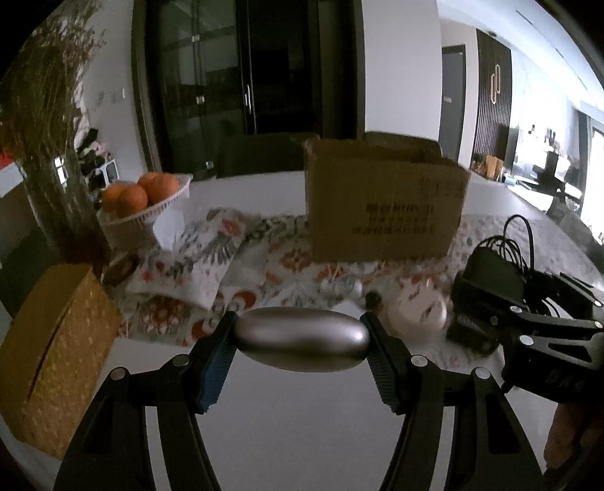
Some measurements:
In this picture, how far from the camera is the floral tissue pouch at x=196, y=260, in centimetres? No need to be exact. 27 cm, roughly.
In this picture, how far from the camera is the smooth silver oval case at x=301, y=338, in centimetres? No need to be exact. 9 cm, roughly.
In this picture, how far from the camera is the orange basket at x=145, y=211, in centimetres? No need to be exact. 36 cm, roughly.
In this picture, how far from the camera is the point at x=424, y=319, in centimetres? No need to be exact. 21 cm, roughly.
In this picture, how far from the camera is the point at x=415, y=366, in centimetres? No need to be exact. 7 cm, roughly.
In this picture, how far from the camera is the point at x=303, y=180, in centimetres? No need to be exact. 62 cm, roughly.
